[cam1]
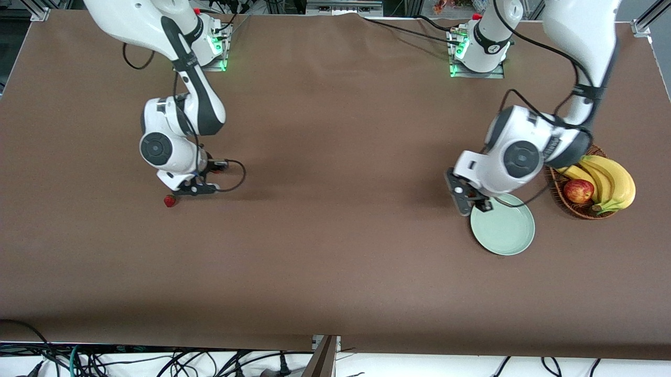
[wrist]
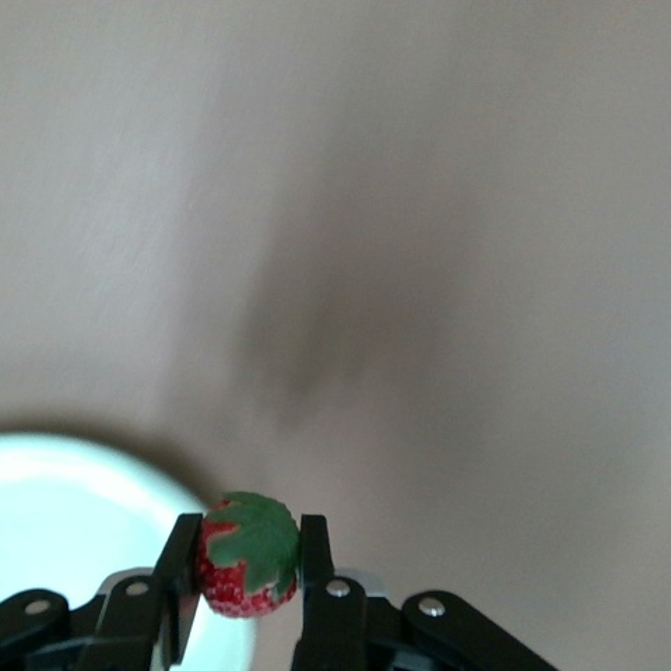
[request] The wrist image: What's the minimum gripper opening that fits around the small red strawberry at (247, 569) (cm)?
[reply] 2.5 centimeters
